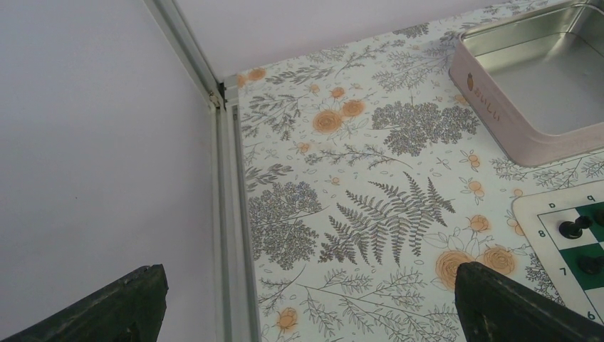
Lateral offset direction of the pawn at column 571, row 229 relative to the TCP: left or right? right
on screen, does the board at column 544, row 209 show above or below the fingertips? above
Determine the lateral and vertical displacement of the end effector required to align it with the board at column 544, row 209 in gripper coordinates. right: 244mm; down: 98mm
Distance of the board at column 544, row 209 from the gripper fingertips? 329mm
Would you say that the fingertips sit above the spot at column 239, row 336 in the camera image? yes
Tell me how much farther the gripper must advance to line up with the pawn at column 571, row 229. 167mm
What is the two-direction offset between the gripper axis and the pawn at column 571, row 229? right: 248mm; down: 100mm
